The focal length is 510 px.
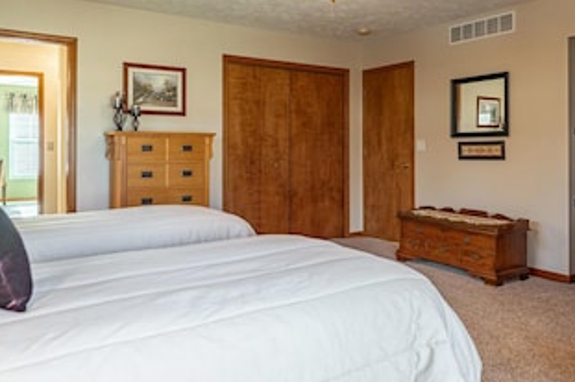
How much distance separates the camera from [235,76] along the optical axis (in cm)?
544

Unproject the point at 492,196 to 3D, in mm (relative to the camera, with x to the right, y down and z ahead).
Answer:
(1955, 48, 4609)

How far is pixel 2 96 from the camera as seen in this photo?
29.3 feet

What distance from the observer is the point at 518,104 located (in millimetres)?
4230

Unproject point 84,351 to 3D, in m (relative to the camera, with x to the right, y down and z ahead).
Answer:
(-0.42, 0.33, 1.20)

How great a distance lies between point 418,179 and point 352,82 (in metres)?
1.51

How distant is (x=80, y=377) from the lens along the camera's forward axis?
1.16 metres

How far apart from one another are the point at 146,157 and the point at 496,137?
3.15 meters

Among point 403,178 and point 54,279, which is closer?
point 54,279

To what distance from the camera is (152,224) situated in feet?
9.28

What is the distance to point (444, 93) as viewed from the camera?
499cm

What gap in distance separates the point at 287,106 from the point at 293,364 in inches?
182

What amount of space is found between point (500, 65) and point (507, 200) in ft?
4.11

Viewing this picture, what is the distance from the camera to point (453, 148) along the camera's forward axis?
4.96m

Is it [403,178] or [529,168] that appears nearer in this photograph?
[529,168]

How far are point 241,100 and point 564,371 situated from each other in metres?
4.01

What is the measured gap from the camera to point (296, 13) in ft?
15.6

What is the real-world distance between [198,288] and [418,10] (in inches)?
150

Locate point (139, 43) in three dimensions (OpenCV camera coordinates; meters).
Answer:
(-1.34, -1.40, 4.91)

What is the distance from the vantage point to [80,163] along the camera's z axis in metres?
4.78

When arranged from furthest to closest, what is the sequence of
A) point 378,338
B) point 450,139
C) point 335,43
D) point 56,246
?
point 335,43 > point 450,139 > point 56,246 > point 378,338

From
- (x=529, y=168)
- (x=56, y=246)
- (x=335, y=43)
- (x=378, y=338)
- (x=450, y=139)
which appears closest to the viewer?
(x=378, y=338)

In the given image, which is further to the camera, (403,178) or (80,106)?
(403,178)
